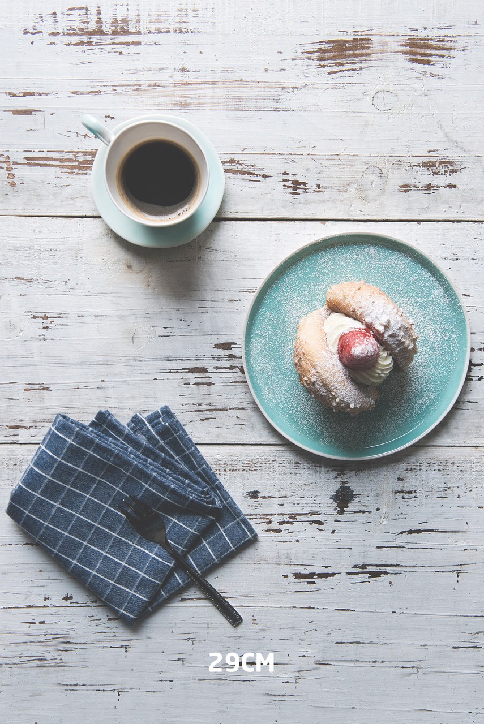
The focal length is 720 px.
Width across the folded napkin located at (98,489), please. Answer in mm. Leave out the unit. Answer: 224
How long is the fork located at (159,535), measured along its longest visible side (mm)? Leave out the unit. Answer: 170
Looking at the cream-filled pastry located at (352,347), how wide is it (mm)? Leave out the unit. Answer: 105
